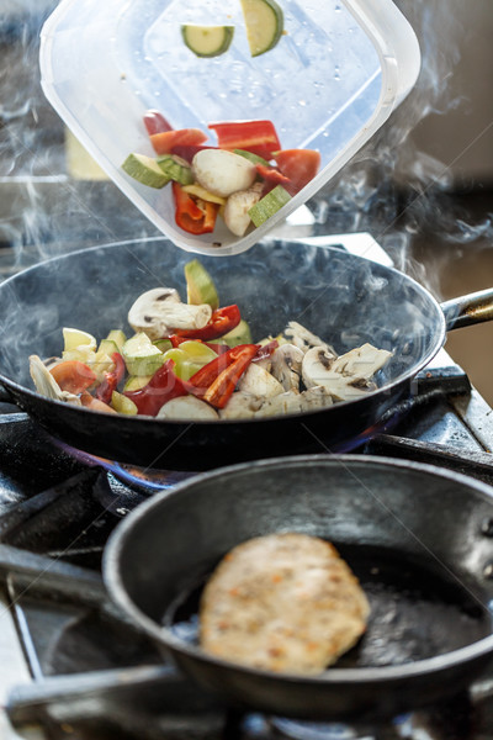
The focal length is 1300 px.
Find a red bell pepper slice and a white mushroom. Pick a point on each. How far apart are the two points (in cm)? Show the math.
Red bell pepper slice: pixel (248, 137), depth ≈ 87.8 cm
White mushroom: pixel (332, 376), depth ≈ 82.9 cm
Gap across the image ≈ 17.0 cm
Depth gap = 87.8 − 82.9 = 4.9 cm
Total distance = √(gap across the image² + depth gap²) = √(17.0² + 4.9²) = 17.7 cm
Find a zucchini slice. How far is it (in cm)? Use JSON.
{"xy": [207, 38], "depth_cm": 85.2}
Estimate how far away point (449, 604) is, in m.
0.64
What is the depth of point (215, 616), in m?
0.60
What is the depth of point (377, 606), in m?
0.64
